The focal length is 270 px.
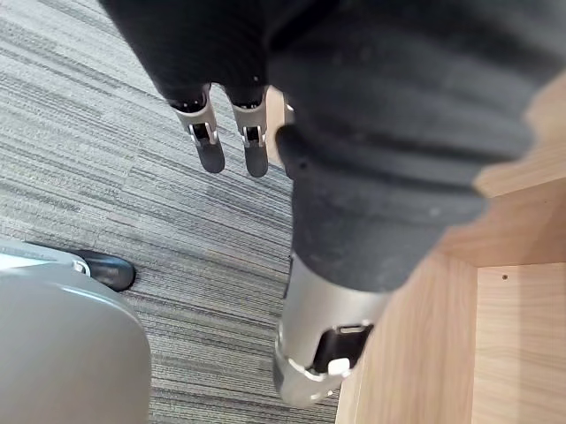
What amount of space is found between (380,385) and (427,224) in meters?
0.68

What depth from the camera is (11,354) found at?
5.22 inches

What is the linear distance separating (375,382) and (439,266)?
1.156 feet

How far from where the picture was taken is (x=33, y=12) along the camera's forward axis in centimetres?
55.1

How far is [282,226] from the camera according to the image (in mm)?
670

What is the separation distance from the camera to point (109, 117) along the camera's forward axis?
1.860 feet

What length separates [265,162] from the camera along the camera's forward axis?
15.8cm

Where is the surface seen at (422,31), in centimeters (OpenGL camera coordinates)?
(1.9, 2.8, -4.0)

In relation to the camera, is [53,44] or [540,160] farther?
[53,44]

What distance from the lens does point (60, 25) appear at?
1.864 ft

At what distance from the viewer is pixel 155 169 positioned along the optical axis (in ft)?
1.91

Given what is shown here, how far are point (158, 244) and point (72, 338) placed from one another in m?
0.42

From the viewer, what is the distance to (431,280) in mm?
716

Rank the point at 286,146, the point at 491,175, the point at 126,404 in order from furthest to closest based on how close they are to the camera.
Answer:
the point at 491,175 → the point at 126,404 → the point at 286,146

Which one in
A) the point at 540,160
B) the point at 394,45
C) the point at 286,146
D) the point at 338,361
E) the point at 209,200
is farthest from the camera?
the point at 209,200

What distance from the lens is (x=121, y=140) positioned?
0.57m

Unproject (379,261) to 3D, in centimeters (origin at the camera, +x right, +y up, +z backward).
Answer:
(2.5, -1.2, -7.5)

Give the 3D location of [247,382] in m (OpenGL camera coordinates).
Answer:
(-0.092, -0.339, -0.557)

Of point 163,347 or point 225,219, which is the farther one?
point 225,219

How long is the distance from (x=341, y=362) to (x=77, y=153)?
0.64 metres

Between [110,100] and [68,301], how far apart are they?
575 millimetres

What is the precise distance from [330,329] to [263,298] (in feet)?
1.75

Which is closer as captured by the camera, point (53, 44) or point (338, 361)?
point (338, 361)
